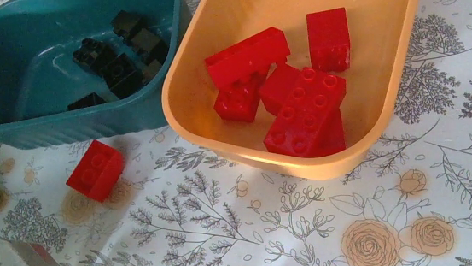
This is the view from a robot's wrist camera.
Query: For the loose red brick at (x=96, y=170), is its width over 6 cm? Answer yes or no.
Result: No
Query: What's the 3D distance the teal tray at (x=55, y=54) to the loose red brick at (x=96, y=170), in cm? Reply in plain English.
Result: The Euclidean distance from the teal tray at (x=55, y=54) to the loose red brick at (x=96, y=170) measures 19.7 cm.
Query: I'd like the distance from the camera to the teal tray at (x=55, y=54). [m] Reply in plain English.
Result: The camera sees the teal tray at (x=55, y=54) at a depth of 0.397 m.
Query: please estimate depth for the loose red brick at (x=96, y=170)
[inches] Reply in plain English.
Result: Measured from the camera, the loose red brick at (x=96, y=170) is 11.6 in away.
